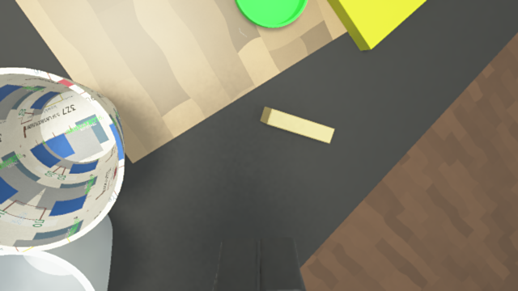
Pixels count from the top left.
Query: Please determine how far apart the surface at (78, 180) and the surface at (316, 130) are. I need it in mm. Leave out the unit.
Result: 181
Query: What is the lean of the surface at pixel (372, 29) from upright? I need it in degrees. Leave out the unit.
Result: 90
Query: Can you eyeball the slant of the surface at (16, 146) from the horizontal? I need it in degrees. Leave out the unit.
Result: 84
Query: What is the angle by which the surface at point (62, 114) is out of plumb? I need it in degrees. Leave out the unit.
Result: 90
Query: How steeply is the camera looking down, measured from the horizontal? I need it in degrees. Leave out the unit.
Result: 72
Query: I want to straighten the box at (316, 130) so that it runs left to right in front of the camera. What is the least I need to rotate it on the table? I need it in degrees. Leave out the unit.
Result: 18
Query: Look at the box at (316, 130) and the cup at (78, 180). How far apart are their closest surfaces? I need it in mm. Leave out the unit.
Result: 108
